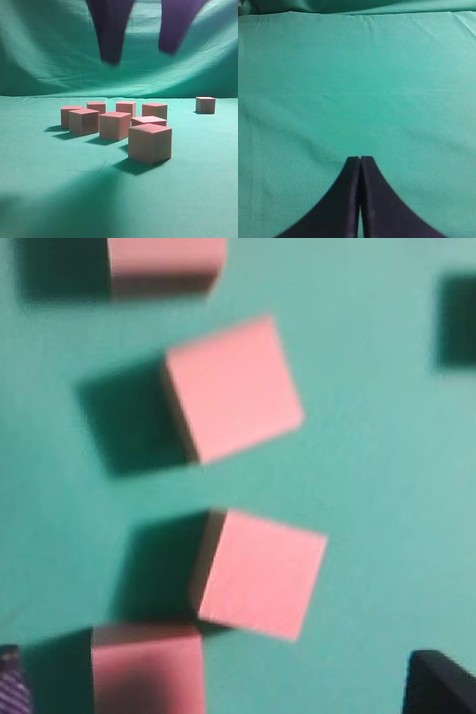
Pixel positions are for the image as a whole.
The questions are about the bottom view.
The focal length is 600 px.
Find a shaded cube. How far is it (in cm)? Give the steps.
Location: (150, 689)
Opposite edges: (93, 691), (205, 683)
Apparent size = √((205 − 93)² + (691 − 683)²) = 112 px
Real size ≈ 3.3 cm
Depth = focal length × real size ÷ apparent size = 600 × 3.3 ÷ 112 = 17.7 cm
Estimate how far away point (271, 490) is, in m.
0.204
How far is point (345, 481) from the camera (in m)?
0.208
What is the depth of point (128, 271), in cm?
16.0
